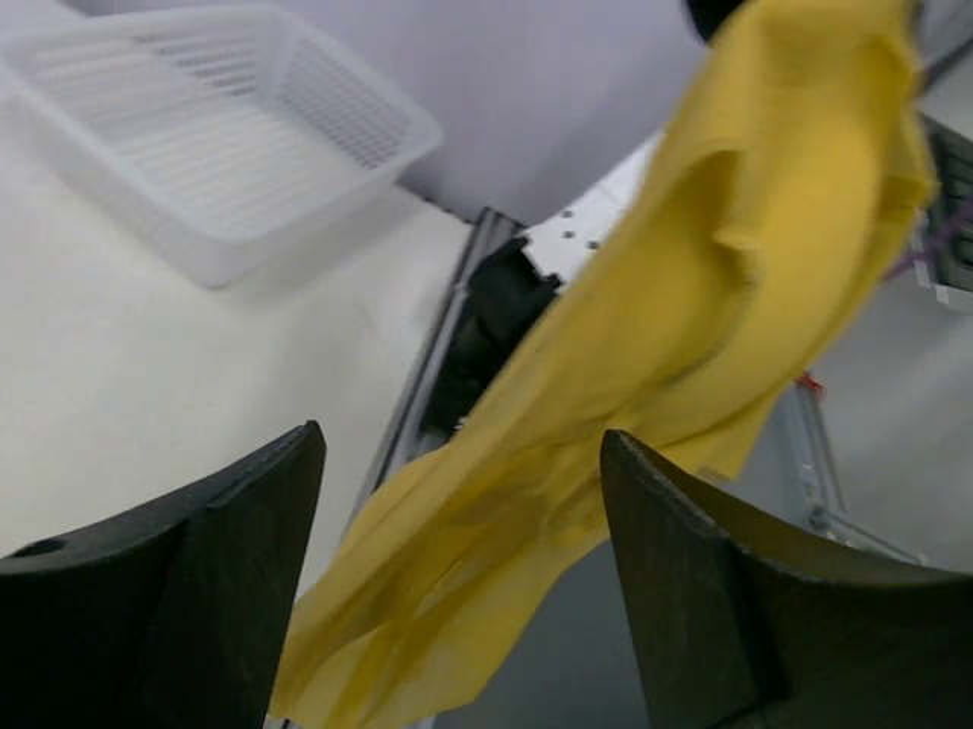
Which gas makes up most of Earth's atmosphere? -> Nitrogen
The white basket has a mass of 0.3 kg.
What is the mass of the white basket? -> The white basket has a mass of 0.3 kg.
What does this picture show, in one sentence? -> A yellow cloth hangs diagonally in front of a white table with a white plastic basket on it, with two dark gripper fingers at the bottom of the view.
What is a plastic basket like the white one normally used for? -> Holding or carrying items
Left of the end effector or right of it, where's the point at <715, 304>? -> right
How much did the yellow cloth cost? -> The photo can't show what the cloth cost, so I can't tell.
